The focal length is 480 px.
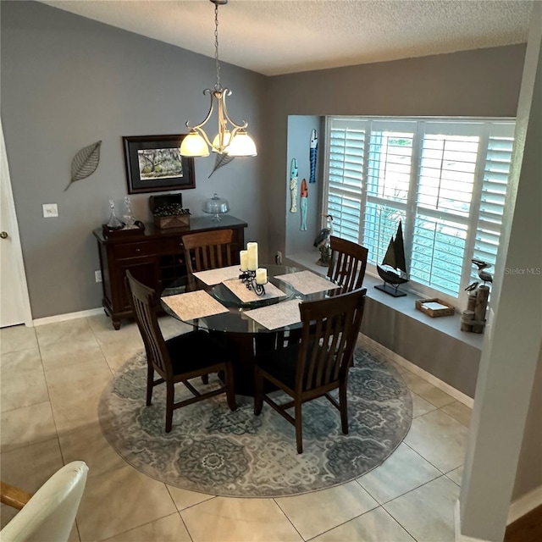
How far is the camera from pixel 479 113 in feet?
9.53

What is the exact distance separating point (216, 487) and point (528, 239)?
1949mm

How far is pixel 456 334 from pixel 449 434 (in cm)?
69

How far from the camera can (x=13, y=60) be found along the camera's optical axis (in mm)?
3822

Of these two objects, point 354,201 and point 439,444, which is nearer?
point 439,444

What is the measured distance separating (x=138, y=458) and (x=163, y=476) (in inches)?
8.7

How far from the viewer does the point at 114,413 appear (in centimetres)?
318

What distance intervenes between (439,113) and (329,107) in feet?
4.03

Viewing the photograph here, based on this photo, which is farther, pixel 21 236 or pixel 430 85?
pixel 21 236

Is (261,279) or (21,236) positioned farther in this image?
(21,236)

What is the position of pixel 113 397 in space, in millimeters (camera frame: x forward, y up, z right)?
(3357, -889, -1109)

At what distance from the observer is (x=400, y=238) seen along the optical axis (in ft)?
12.8

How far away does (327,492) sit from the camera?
2.54 m

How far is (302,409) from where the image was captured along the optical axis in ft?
10.6

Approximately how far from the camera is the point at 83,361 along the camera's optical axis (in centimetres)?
385

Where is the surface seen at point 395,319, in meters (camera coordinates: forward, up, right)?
(3.79, -0.39, 0.98)

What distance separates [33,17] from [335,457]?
3.99 m

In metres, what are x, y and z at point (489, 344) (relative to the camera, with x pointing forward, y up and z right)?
(2.04, -0.31, 0.93)

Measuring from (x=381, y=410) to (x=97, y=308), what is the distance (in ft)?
9.59

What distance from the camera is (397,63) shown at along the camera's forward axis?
11.2 ft

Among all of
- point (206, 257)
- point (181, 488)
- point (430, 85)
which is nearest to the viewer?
point (181, 488)

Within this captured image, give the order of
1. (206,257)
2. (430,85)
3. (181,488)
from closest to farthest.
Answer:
(181,488), (430,85), (206,257)

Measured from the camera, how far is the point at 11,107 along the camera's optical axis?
391cm
